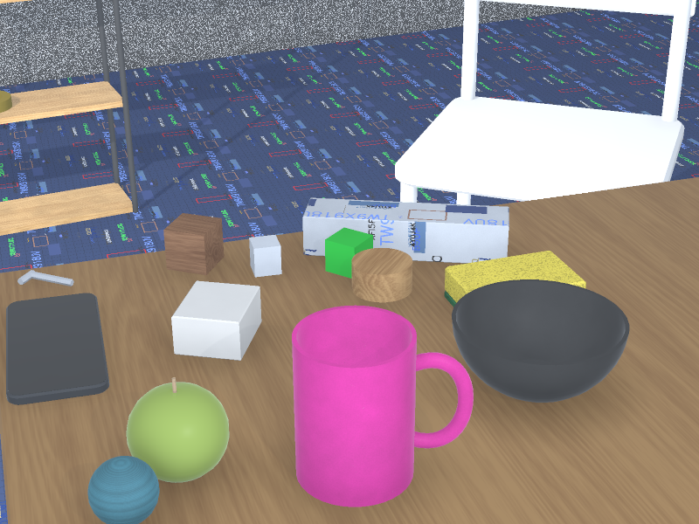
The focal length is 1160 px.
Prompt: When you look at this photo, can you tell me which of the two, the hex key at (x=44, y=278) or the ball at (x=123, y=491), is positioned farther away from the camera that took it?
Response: As for the hex key at (x=44, y=278) and the ball at (x=123, y=491), the farther away is the hex key.

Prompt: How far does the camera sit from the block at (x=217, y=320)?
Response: The camera sees the block at (x=217, y=320) at a depth of 87.0cm.

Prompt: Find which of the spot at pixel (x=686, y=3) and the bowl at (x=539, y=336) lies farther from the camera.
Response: Of the spot at pixel (x=686, y=3) and the bowl at (x=539, y=336), the one sitting further away is the spot at pixel (x=686, y=3).

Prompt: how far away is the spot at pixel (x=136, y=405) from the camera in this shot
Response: Measured from the camera, the spot at pixel (x=136, y=405) is 73.5cm away.

